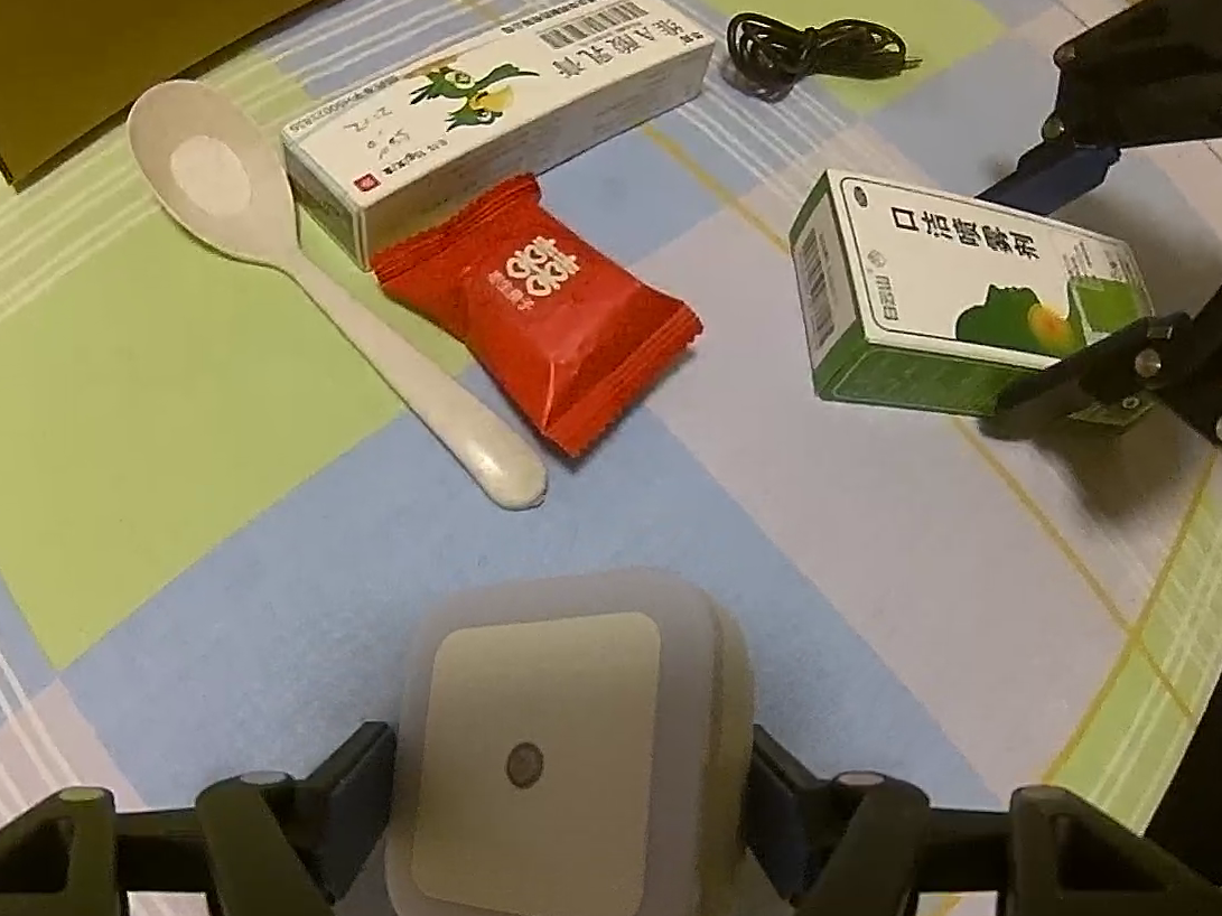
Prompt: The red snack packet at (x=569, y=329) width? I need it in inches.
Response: 1.4 inches

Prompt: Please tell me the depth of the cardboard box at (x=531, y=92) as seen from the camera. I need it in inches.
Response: 7.7 inches

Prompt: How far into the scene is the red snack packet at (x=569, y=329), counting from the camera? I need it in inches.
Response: 7.0 inches

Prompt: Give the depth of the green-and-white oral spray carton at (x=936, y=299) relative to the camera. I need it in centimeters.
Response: 18.9 centimeters

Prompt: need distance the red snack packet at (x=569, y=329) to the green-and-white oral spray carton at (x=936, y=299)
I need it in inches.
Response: 3.7 inches

